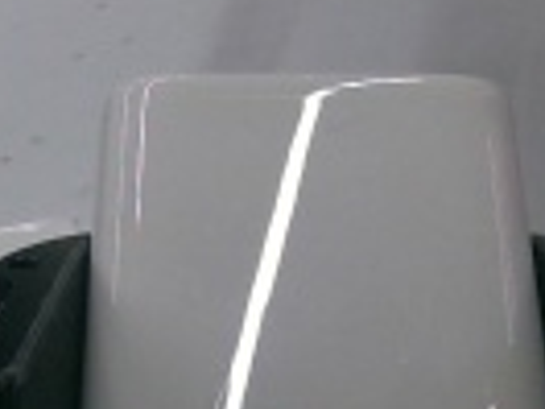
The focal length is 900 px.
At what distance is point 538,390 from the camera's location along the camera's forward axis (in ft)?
0.306

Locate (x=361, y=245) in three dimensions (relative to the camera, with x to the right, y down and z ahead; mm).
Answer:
(10, 5, 99)

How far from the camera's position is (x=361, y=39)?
30.0 centimetres

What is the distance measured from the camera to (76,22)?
34.7cm

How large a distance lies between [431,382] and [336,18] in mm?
232

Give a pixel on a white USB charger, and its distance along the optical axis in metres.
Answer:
[303,316], 0.096 metres

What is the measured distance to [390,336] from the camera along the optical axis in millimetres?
95

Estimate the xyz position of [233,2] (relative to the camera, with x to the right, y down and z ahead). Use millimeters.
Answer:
(-15, -72, 331)

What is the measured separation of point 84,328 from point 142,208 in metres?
0.015

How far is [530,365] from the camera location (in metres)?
0.094

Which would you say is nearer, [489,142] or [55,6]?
[489,142]

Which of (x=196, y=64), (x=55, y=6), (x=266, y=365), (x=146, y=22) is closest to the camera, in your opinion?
(x=266, y=365)

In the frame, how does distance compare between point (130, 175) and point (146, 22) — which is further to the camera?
point (146, 22)

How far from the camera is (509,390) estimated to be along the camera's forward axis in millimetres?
92

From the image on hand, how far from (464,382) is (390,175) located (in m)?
0.025

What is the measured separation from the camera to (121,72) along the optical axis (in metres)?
0.319

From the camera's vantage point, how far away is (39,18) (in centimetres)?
35.5
